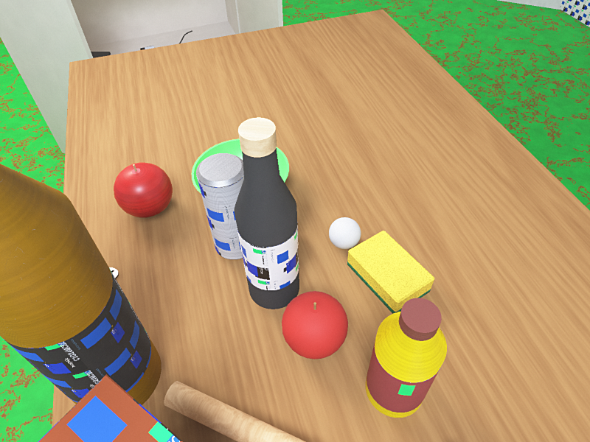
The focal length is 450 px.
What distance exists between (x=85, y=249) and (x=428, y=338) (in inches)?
10.10

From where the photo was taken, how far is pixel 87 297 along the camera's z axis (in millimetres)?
319

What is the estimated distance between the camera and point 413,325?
0.334 meters

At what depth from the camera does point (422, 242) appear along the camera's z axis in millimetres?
571

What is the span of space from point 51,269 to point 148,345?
17.7 centimetres

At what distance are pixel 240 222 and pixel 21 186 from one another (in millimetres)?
186

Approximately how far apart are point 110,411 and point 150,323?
0.260m

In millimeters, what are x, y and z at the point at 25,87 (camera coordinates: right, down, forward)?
(-1270, -631, 2112)

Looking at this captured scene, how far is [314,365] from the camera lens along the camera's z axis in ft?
1.533

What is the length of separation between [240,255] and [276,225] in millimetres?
157

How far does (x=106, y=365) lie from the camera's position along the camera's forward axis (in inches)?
14.58

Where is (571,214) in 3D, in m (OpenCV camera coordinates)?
(0.369, -0.009, 0.597)

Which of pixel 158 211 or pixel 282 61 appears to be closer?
pixel 158 211

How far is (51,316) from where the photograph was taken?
0.989 ft

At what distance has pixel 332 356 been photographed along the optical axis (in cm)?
47.4

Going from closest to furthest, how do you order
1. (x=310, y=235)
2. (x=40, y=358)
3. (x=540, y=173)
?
(x=40, y=358)
(x=310, y=235)
(x=540, y=173)

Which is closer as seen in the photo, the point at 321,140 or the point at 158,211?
the point at 158,211

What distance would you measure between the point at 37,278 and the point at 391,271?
355mm

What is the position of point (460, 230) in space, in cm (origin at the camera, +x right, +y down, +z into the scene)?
(21.5, 1.3, 58.2)

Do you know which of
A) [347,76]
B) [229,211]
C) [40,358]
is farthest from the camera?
[347,76]

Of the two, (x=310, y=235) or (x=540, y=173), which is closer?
(x=310, y=235)

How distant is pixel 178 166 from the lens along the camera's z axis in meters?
0.680

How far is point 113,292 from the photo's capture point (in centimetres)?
35.4
